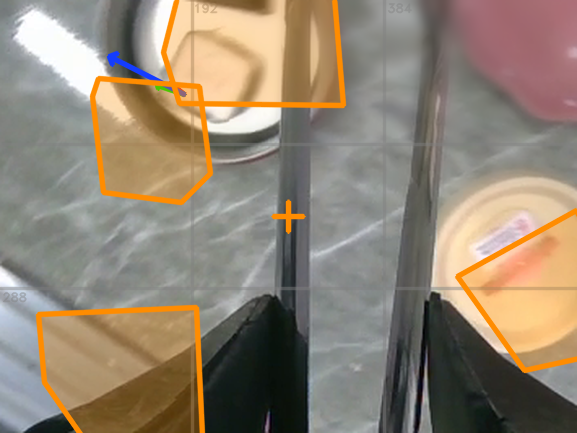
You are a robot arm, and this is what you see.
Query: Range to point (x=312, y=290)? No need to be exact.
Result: Looks like 41 cm.
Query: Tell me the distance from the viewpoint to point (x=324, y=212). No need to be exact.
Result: Point (x=324, y=212) sits about 39 cm away.
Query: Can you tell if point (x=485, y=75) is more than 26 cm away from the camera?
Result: Yes.
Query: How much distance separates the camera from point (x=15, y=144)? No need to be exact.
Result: 39 cm or so.
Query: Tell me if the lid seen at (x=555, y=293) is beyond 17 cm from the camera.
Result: Yes.
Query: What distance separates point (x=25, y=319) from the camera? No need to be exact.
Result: Roughly 41 cm.
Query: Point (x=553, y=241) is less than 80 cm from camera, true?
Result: Yes.
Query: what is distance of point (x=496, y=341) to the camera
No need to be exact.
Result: Maybe 39 cm.
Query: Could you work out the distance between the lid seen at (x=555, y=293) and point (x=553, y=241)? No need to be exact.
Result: The distance is about 4 cm.
